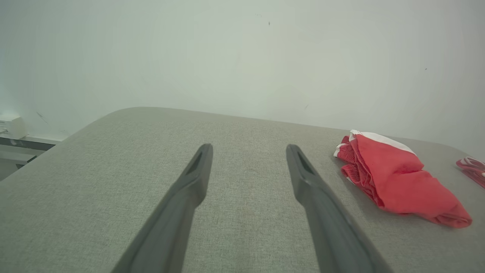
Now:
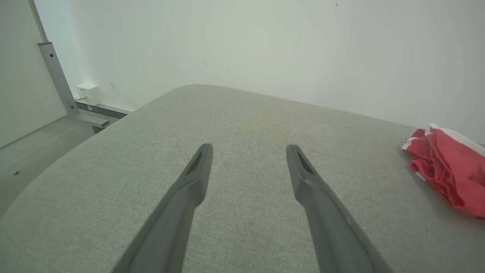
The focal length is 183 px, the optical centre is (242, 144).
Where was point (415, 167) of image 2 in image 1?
[345, 172]
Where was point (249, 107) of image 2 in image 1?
[187, 130]
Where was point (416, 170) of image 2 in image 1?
[347, 175]
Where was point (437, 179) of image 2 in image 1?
[362, 183]
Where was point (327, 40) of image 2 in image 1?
[262, 57]
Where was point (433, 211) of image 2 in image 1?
[363, 214]
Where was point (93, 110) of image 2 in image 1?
[18, 144]
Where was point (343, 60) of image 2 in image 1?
[280, 75]
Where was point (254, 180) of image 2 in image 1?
hidden
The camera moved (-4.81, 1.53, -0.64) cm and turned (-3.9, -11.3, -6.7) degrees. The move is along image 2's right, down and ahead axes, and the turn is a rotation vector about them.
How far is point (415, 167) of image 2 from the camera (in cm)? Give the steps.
In image 1: (345, 172)
Lens distortion: too large to triangulate
Estimated depth ~ 27.4 cm
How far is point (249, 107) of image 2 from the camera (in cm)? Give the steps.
In image 1: (187, 130)
Lens distortion: small
Corrected for the turn = (187, 130) rotated by (3.9, 11.3, 6.7) degrees = (227, 114)
Disparity in x = 227 - 249 = -22 px
Pixels from centre = 227 - 242 = -15 px
Depth = (focal length * move right - pixels from centre * move ahead) / disparity = (183 * (-4.81) - (-15) * (-0.64)) / (-22) = (-880.23 - 9.6) / (-22) = -889.83 / (-22) = 40.4 cm
